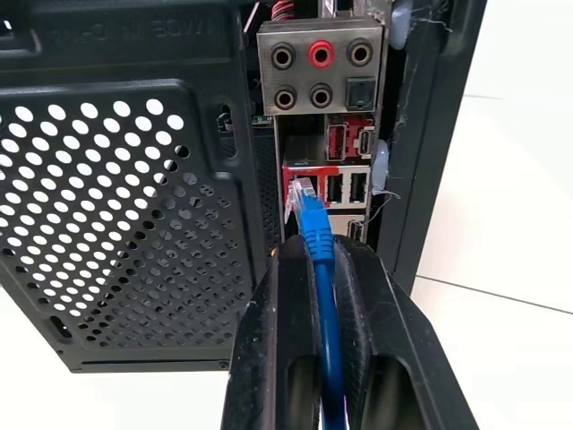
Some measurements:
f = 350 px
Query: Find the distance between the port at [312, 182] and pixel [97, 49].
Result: 3.1 inches
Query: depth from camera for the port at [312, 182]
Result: 5.0 inches
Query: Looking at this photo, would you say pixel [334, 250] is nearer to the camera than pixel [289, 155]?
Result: yes
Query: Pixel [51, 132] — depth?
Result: 4.4 inches
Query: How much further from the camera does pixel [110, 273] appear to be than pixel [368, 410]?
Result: 3.7 inches
